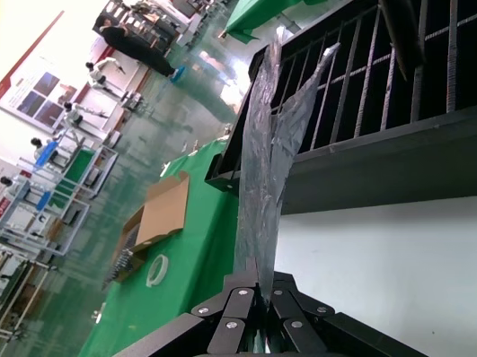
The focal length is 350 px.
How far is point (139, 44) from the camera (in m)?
5.491
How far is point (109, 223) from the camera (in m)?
4.853
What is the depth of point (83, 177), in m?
6.186
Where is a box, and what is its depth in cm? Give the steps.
Pixel: (160, 218)
Opposite edges: (116, 281), (188, 174)
Span in pixels = sqrt((188 - 116)^2 + (281 - 174)^2) = 129 px
True span: about 44.0 cm
Depth = focal length * true span / span in pixels = 350 * 44.0 / 129 = 119.4 cm
